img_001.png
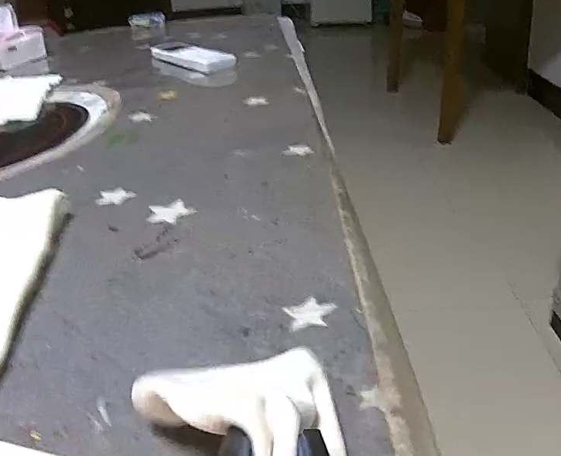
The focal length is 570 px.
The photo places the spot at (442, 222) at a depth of 6 ft.
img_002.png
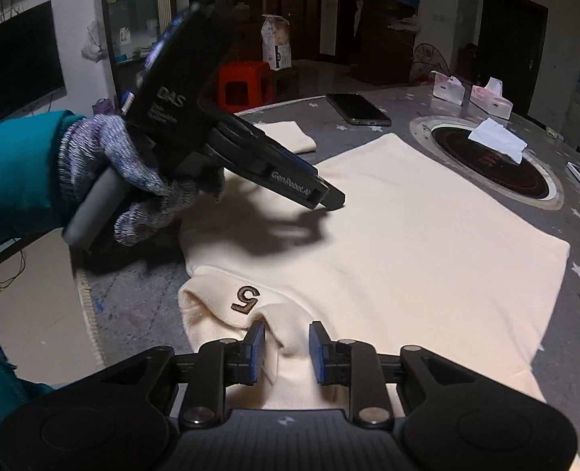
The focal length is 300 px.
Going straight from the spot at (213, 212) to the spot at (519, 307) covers 1 ft.
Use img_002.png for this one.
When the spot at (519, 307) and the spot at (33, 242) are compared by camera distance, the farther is the spot at (33, 242).
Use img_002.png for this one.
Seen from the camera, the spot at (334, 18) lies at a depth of 13 ft.
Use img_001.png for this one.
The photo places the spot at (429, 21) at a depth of 14 ft.
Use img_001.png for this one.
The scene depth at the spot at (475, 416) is 3 ft.
